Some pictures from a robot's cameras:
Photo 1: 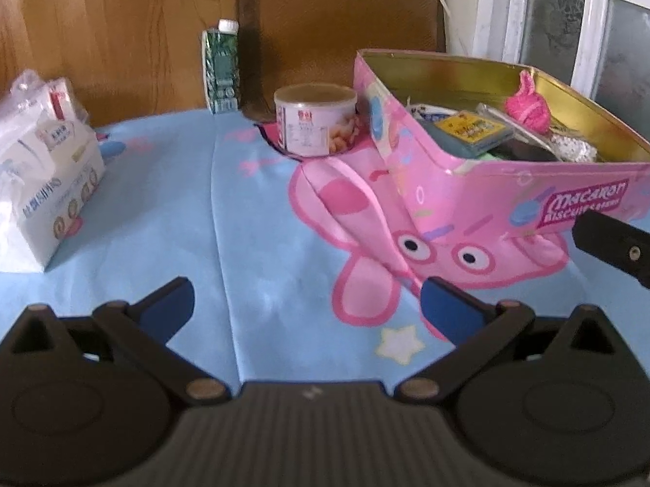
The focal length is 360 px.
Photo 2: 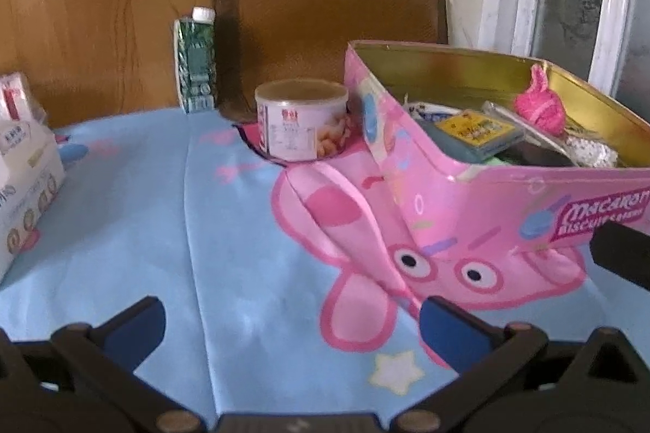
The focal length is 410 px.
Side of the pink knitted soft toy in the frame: right.
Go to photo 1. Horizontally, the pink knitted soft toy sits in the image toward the right.
